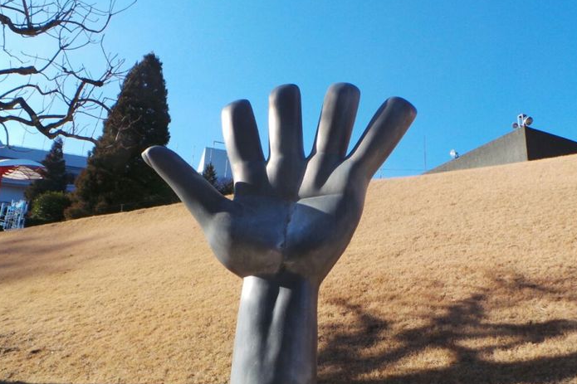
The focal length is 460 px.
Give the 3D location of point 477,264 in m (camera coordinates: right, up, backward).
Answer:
(2.95, -1.14, -7.18)

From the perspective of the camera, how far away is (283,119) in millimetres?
3398

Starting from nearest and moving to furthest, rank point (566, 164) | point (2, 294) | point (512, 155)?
point (2, 294) → point (566, 164) → point (512, 155)

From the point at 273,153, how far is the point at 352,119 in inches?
24.4

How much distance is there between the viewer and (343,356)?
5331 millimetres

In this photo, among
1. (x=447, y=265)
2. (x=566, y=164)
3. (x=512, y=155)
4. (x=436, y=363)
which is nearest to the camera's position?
(x=436, y=363)

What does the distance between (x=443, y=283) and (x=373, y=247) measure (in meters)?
2.59

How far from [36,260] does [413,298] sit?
38.8 ft

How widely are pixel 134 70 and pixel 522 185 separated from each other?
75.8ft

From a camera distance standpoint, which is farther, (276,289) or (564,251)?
(564,251)

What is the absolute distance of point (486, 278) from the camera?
21.7ft

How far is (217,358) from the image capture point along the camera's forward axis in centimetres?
566

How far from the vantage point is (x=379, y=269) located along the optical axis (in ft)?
25.9

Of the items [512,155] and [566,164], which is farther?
[512,155]

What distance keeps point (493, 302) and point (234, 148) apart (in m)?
4.29

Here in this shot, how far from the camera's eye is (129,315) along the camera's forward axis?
306 inches

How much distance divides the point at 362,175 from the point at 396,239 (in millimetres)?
6821

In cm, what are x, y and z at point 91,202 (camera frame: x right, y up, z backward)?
(-1042, -57, -2454)

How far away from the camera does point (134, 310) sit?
26.3 ft

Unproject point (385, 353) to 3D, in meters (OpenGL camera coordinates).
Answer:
(1.09, -1.82, -5.17)

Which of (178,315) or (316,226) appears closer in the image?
(316,226)

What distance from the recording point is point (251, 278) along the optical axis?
295 centimetres

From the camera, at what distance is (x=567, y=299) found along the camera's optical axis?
5513 mm
